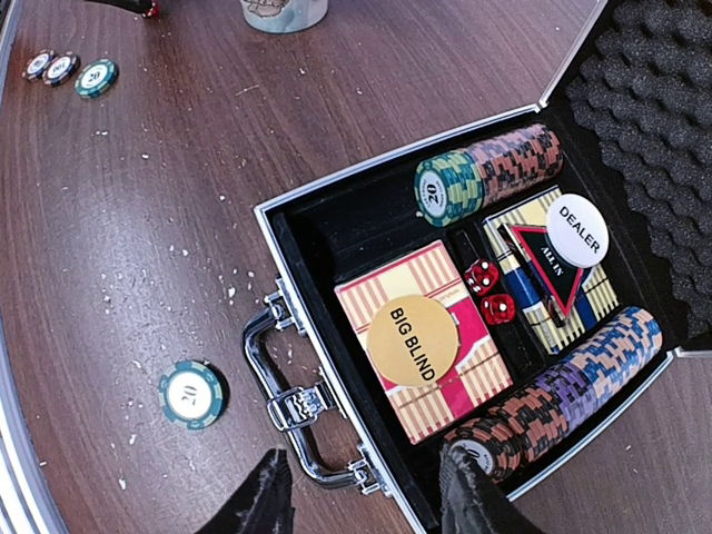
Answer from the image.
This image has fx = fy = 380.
Judging from the image, how far is the point at (364, 90) from the metal handle at (267, 373)?
8.1 inches
Is the metal handle at (267, 373) more in the foreground than the point at (233, 108)? Reply YES or NO.
YES
The point at (255, 305) vs the point at (364, 90): is the first one farther from the camera? Reply YES or NO.
NO
